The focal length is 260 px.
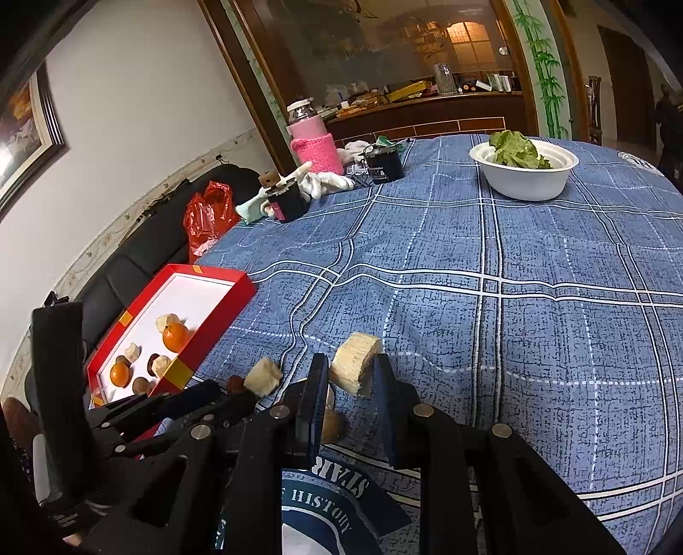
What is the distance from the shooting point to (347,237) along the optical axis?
301 mm

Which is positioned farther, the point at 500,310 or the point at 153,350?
the point at 153,350

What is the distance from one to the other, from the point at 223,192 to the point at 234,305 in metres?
0.709

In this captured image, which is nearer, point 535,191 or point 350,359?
point 350,359

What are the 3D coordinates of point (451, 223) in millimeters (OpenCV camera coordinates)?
(113, -78, 267)

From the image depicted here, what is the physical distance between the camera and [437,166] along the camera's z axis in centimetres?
38.7

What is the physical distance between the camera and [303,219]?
1.333 ft

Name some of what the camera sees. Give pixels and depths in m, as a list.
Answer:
- pale chunk [357,367]: 0.111 m

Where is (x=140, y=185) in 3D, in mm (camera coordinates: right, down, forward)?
(-1142, -593, 1010)

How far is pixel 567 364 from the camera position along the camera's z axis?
0.388ft

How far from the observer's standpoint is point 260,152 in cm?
162.7

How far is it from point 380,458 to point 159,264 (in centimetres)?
125.9

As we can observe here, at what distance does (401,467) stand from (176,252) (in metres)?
1.325

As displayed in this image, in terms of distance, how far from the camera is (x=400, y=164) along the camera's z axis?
395 mm

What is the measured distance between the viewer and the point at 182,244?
1080 mm

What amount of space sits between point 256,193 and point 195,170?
17.63 inches

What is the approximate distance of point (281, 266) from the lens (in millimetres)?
304
